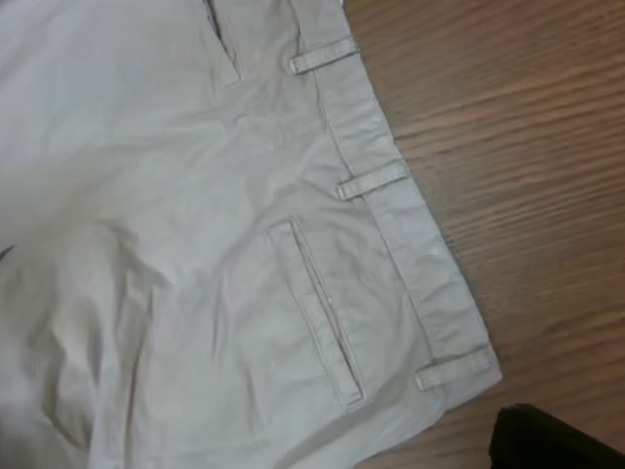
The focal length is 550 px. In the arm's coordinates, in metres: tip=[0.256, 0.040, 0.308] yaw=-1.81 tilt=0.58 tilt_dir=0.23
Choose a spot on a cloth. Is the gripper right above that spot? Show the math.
Cloth: pixel (133, 186)
Going straight down, the gripper lands at: (367, 313)
Offset right in the image ~ -0.195 m
Offset up in the image ~ 0.104 m
Image right, in the arm's axes = (cos(yaw), sin(yaw)) = (cos(-1.81), sin(-1.81)) = (-0.237, -0.972)
Image up, in the arm's axes = (-sin(yaw), cos(yaw)) = (0.972, -0.237)
Move = offset right * image right + offset up * image up = -0.195 * (-0.237, -0.972) + 0.104 * (0.972, -0.237) = (0.147, 0.165) m
Target = tip + move = (0.256, 0.040) + (0.147, 0.165) = (0.403, 0.205) m
Length of the move = sqrt(0.147**2 + 0.165**2) = 0.221 m
Lined up (within 0.02 m)? 0.221 >= 0.02, so no
